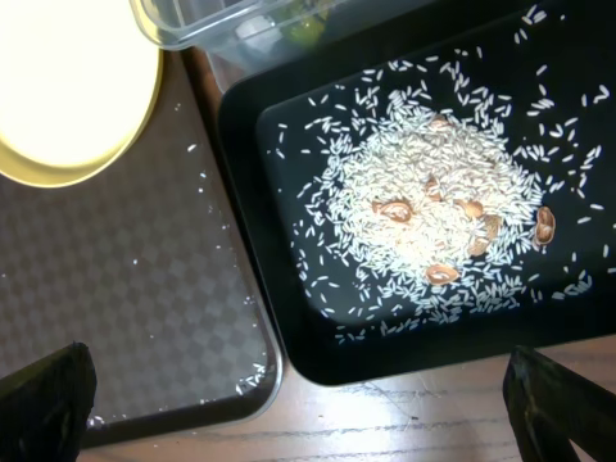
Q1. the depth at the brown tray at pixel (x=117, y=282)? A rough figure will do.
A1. Around 12 inches.

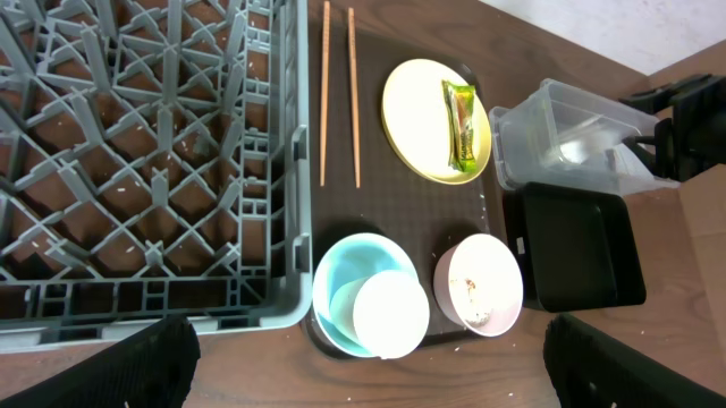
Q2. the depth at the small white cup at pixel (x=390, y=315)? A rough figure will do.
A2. Around 13 inches.

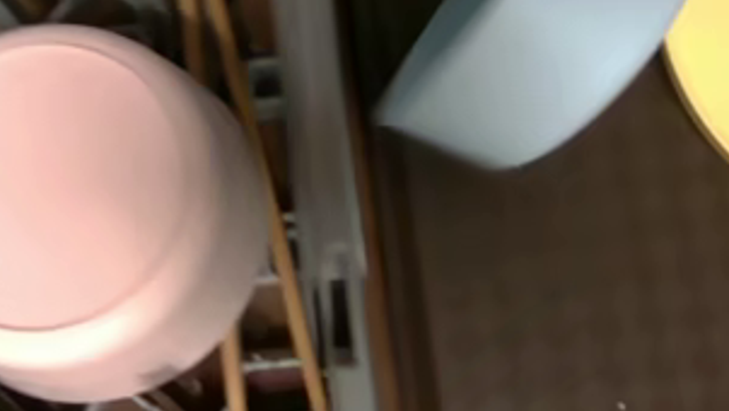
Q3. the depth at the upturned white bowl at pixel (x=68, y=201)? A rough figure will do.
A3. Around 8 inches.

